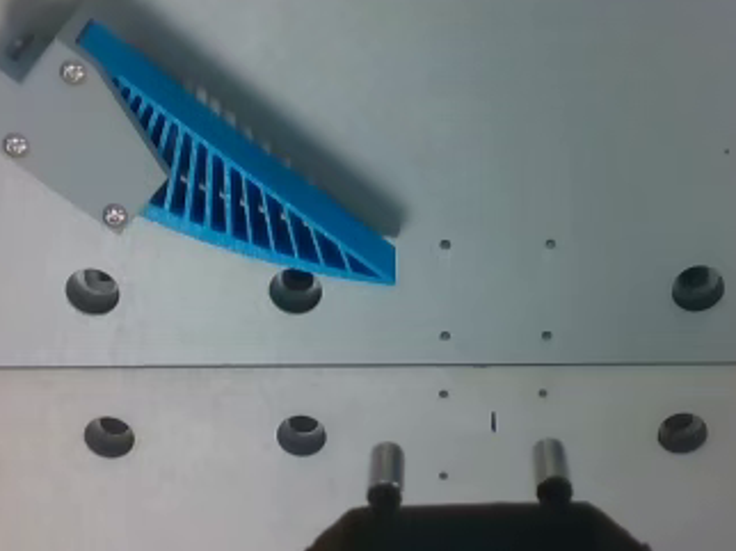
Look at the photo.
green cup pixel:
Not found.
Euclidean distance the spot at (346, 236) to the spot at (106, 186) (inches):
3
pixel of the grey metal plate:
(666, 53)
